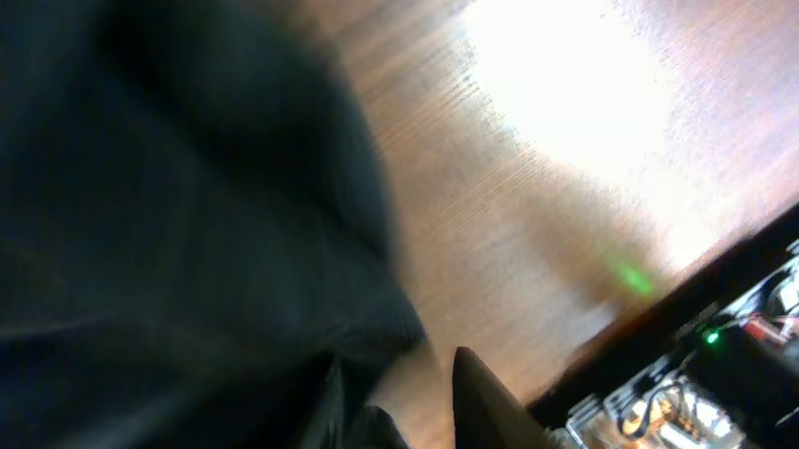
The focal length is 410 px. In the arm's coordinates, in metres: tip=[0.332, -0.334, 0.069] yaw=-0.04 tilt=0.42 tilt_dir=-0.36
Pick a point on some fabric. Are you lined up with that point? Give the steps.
Fabric: pixel (209, 322)
Where the gripper would land: (319, 210)
Error right in the picture ~ -0.048 m
Error up in the picture ~ -0.040 m
Picture right, in the arm's axes = (cos(yaw), sin(yaw)) = (cos(-0.04), sin(-0.04)) = (0.999, -0.040)
Picture up, in the arm's axes = (-sin(yaw), cos(yaw)) = (0.040, 0.999)
Move = error right * picture right + error up * picture up = -0.048 * (0.999, -0.040) + (-0.040) * (0.040, 0.999) = (-0.050, -0.038) m
New position = tip + move = (0.332, -0.334) + (-0.050, -0.038) = (0.282, -0.372) m
Length of the move = sqrt((-0.050)**2 + (-0.038)**2) = 0.063 m
Lined up (within 0.02 m)? 0.063 >= 0.02, so no
